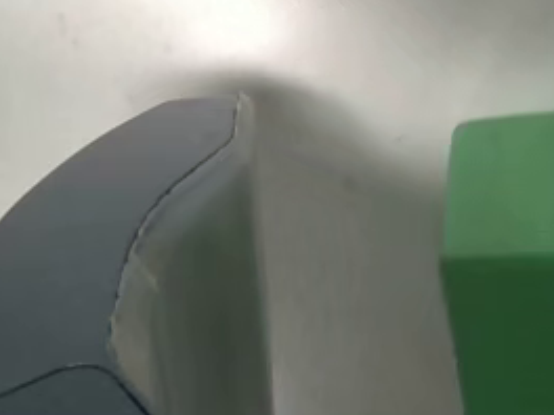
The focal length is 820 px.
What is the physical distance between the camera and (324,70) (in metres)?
0.15

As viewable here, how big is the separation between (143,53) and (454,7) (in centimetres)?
5.9

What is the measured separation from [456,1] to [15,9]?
84 mm

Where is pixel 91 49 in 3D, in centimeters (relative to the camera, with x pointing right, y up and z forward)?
(-3.7, 3.1, 15.9)

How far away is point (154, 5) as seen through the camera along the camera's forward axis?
151 mm

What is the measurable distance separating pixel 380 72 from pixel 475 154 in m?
0.02

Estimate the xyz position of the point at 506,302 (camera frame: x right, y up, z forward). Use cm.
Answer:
(3.4, -1.4, 12.2)

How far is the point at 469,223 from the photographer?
0.410 ft

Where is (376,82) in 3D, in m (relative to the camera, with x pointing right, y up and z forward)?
(0.018, 0.023, 0.151)

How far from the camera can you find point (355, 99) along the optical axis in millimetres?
154

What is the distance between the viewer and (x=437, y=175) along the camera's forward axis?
15.9 cm

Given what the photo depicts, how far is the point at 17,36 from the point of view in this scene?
0.529 ft

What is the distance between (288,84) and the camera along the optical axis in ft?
0.51

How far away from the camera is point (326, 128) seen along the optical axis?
15.9 cm

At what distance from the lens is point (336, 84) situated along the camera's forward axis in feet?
0.50
